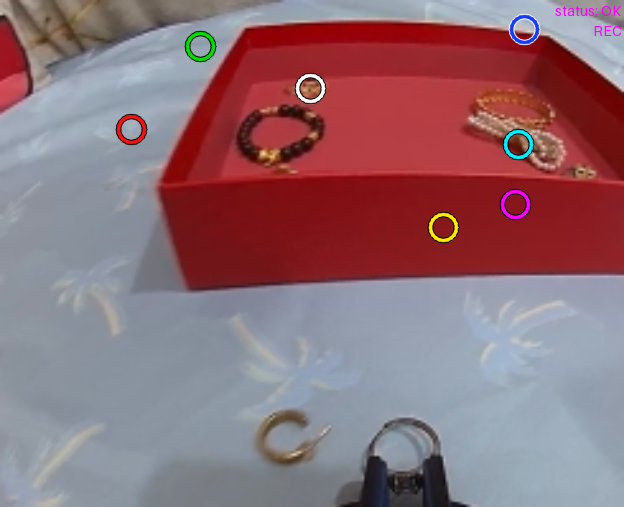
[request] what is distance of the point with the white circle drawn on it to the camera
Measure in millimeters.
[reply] 347 mm.
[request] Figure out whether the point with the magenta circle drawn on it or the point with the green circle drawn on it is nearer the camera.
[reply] The point with the magenta circle drawn on it.
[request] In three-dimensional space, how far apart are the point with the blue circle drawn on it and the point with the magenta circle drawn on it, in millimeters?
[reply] 314 mm.
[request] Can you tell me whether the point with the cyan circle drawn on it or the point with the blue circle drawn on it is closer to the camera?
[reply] The point with the cyan circle drawn on it.
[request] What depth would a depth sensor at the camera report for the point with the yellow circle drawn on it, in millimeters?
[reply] 171 mm.
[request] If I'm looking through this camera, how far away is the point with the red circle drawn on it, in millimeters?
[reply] 328 mm.
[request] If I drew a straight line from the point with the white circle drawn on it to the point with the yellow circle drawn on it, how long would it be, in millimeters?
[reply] 216 mm.
